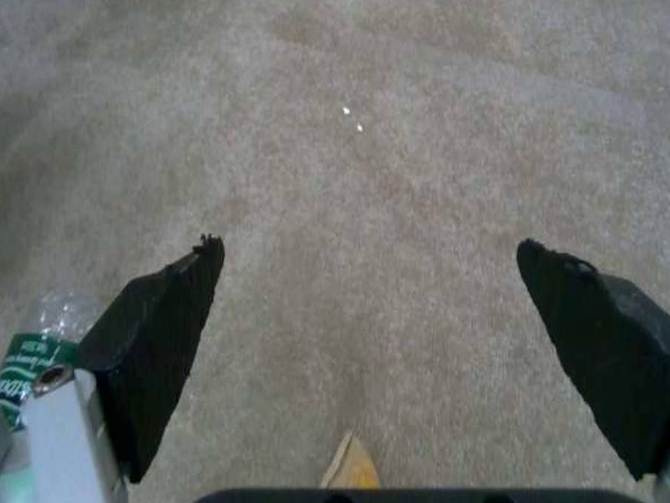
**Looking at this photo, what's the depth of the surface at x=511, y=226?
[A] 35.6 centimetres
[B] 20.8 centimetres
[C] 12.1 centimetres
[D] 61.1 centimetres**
A

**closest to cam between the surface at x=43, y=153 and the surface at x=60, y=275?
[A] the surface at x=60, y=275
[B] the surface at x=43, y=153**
A

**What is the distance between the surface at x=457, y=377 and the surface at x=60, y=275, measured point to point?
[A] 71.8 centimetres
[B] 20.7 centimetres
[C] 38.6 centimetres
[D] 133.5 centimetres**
C

